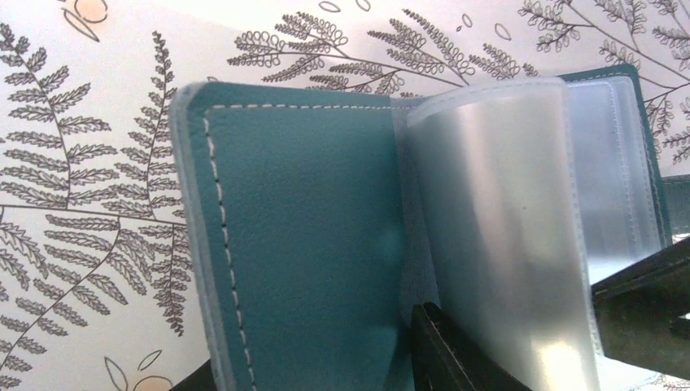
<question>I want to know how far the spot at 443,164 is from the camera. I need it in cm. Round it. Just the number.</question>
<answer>7</answer>
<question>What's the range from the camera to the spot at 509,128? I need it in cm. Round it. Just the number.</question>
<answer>6</answer>
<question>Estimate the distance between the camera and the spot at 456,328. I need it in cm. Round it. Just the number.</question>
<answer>7</answer>
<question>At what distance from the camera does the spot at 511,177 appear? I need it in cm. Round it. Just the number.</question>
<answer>7</answer>
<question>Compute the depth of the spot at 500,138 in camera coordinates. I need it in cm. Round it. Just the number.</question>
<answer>7</answer>
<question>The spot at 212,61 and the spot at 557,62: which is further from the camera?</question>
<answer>spot at 557,62</answer>
